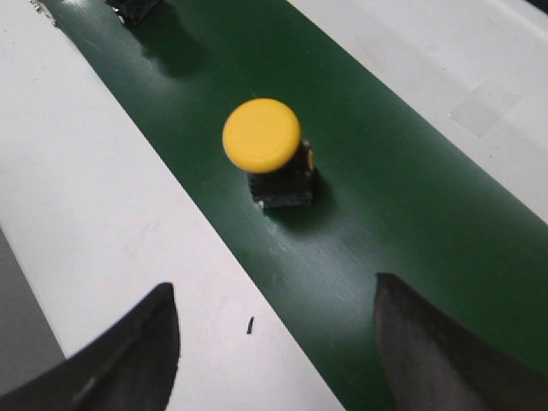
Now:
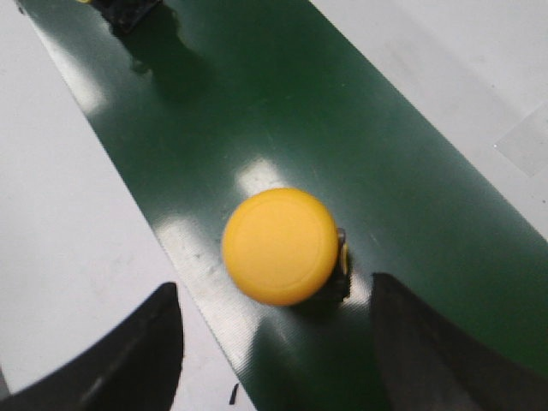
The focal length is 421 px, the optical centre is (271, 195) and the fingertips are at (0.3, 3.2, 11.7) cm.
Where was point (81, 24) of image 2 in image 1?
[100, 20]
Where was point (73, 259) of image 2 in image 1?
[107, 228]
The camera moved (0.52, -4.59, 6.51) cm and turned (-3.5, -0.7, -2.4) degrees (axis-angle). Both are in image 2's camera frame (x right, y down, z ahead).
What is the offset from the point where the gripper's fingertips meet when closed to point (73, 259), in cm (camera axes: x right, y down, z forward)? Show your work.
In image 1: (107, 228)
Lens distortion: small
Corrected for the turn = (107, 228) rotated by (3.5, 0.7, 2.4) degrees = (113, 195)
Disparity in y = 195 - 259 = -64 px
Pixels from centre = 195 - 195 = 0 px
Depth = (focal length * move down - pixels from centre * move ahead) / disparity = (421 * (-4.59) - 0 * 6.51) / (-64) = (-1932.39 - 0) / (-64) = -1932.39 / (-64) = 30.2 cm
Right of the camera = (x - centre x) * depth / focal length = (73 - 271) * 30.2 / 421 = -14.2 cm
Down from the camera = (y - centre y) * depth / focal length = (259 - 195) * 30.2 / 421 = 4.6 cm
Offset = (right, down, depth) - fingertips = (-14.2, 4.6, 30.2) - (0.3, 3.2, 11.7) = (-14.5, 1.4, 18.5) cm
Is that point where the fingertips would close? no
